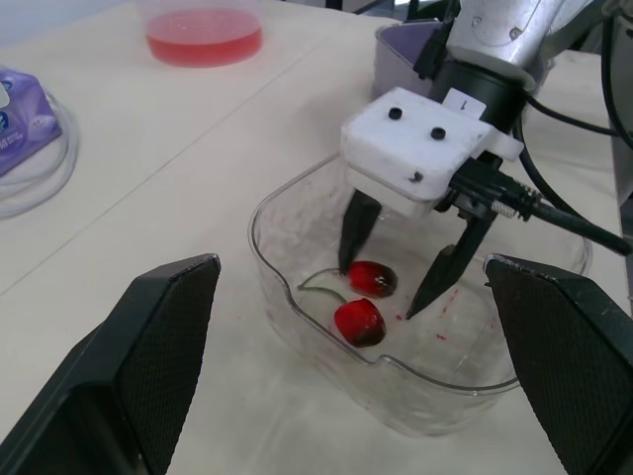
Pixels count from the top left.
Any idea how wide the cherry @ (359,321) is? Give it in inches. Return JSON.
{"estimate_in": 1.0}

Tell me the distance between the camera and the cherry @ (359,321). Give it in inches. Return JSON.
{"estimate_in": 8.9}

